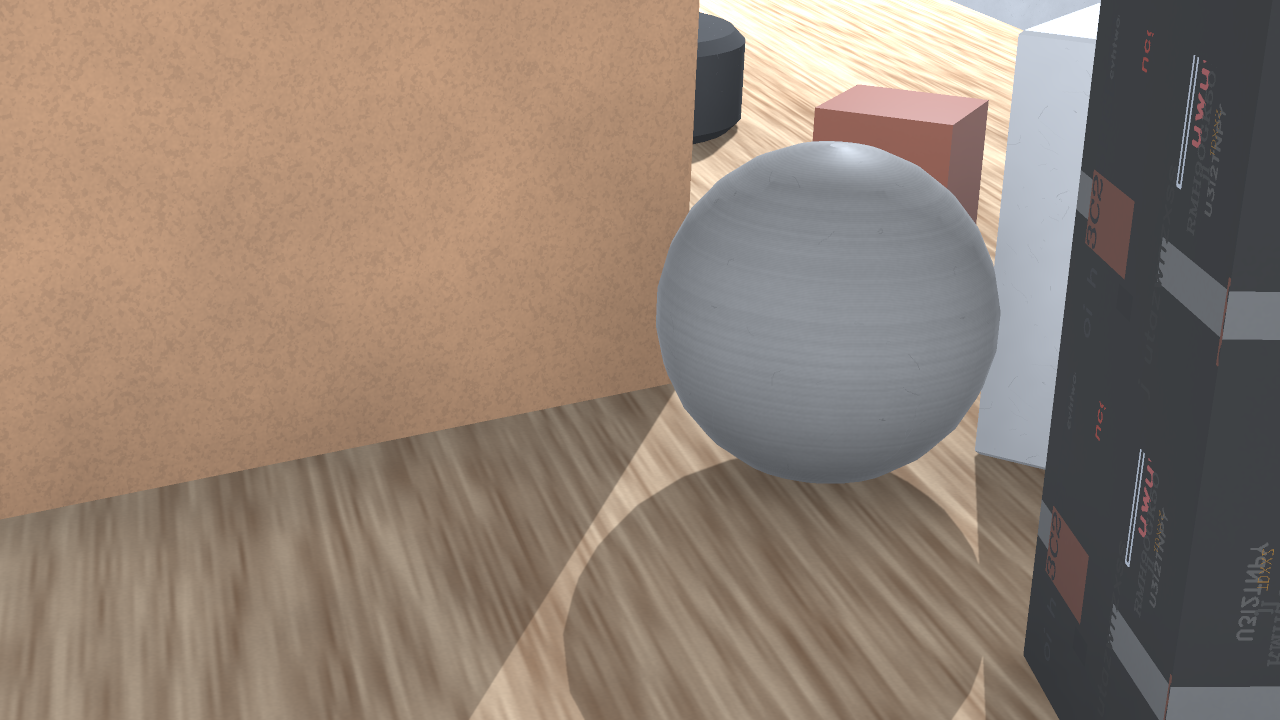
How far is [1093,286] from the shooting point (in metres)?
0.280

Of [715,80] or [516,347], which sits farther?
[715,80]

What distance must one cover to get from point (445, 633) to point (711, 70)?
367 millimetres

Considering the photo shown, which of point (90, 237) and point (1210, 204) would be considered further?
point (90, 237)

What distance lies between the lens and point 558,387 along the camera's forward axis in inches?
16.26

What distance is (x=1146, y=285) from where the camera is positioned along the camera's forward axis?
0.846 ft

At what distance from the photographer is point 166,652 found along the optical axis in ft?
0.999

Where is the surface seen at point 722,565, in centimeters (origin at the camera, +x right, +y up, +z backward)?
(1.5, -3.7, -34.3)

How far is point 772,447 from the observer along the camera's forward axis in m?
0.356

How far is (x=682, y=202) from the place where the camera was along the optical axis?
1.369 ft

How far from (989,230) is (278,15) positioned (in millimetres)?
275

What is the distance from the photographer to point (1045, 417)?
0.387 meters

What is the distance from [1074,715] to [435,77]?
0.570ft

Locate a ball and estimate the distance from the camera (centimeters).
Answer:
[828,312], 34.1 centimeters

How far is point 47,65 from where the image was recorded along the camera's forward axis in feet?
1.080

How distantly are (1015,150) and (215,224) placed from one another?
15.4cm

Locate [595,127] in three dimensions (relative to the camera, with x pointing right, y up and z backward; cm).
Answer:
(-0.9, 4.8, -39.8)

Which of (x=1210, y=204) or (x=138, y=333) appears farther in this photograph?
(x=138, y=333)
